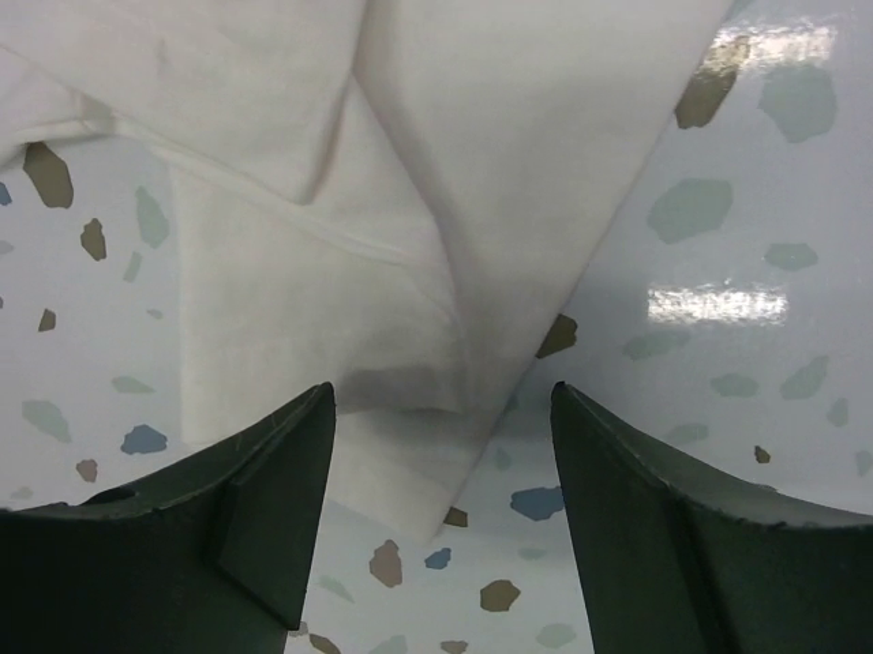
the white cloth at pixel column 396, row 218 left-right relation to gripper - left
the white cloth ahead of fingertips along the tool axis - 32 mm
